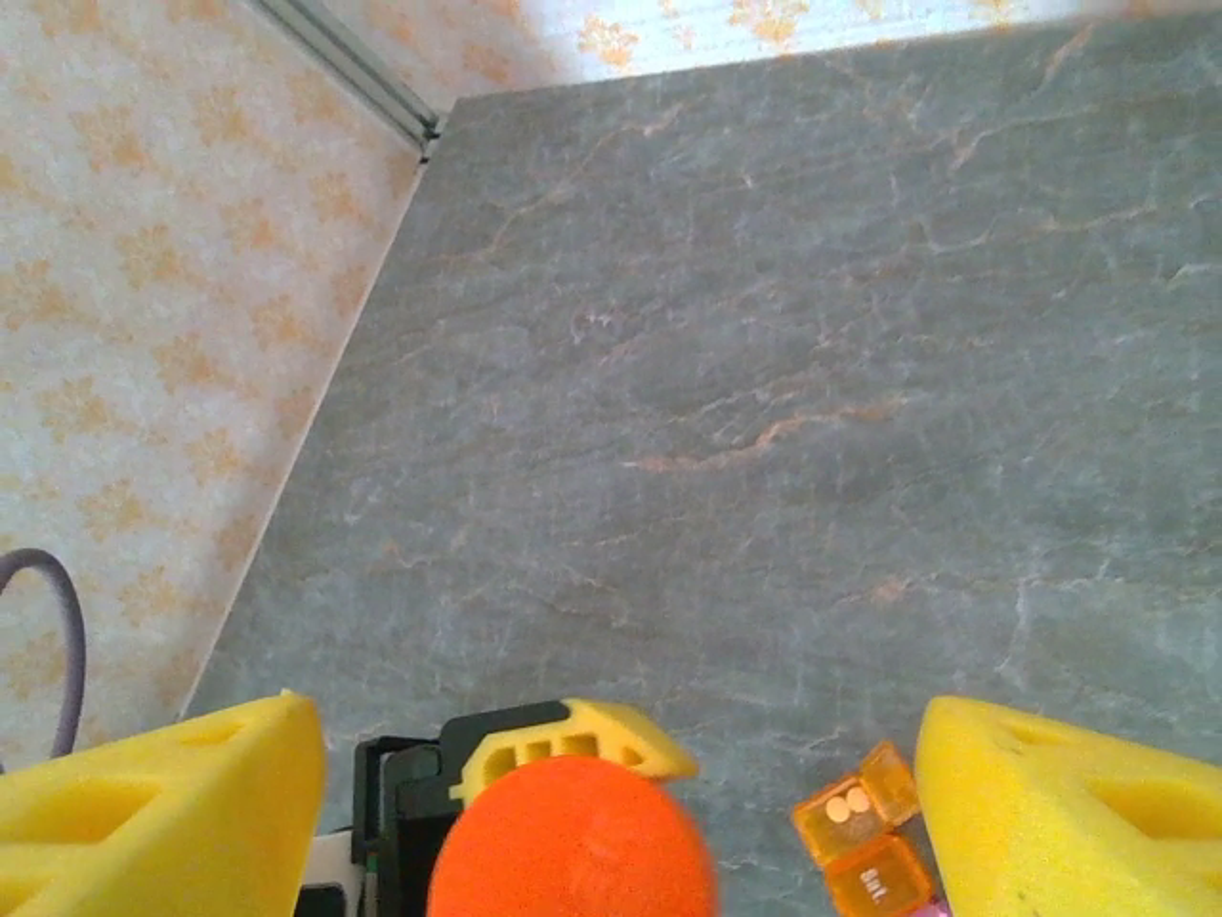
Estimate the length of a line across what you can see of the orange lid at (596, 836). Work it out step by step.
Actual size ≈ 4.6 cm
Endpoints: (447, 836), (699, 836)
Size in the image = 699 − 447 = 252 px
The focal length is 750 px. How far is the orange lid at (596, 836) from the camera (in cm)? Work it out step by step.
Distance = focal length × actual size ÷ size in the image = 750 × 4.6 ÷ 252 = 13.7 cm
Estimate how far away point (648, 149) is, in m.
0.577
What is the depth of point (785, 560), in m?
0.413
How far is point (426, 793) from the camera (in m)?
0.207
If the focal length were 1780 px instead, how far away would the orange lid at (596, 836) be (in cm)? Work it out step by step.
Distance = focal length × actual size ÷ size in the image = 1780 × 4.6 ÷ 252 = 32.5 cm
